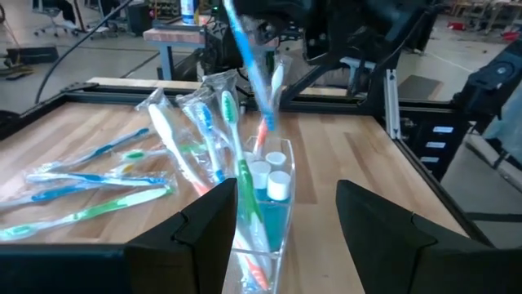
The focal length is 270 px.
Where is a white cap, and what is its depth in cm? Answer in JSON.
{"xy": [280, 179], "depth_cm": 25.6}
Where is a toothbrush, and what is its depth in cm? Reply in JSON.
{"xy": [19, 232], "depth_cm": 30.1}
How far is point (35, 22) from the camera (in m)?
3.908
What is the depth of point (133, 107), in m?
0.606
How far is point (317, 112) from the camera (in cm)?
63.0
